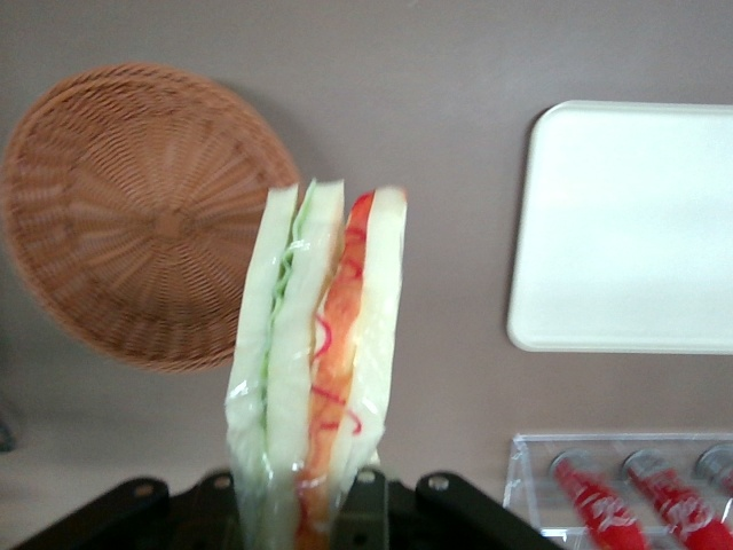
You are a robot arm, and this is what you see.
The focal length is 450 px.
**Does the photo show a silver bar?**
nope

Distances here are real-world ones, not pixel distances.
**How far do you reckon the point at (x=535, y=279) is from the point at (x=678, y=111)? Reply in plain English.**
The distance is about 22 centimetres.

